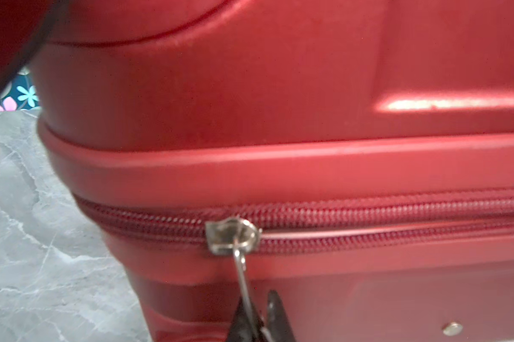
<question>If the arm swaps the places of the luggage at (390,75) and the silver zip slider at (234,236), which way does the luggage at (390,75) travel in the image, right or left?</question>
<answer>left</answer>
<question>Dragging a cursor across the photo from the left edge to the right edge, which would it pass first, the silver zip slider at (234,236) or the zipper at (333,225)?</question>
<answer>the silver zip slider</answer>
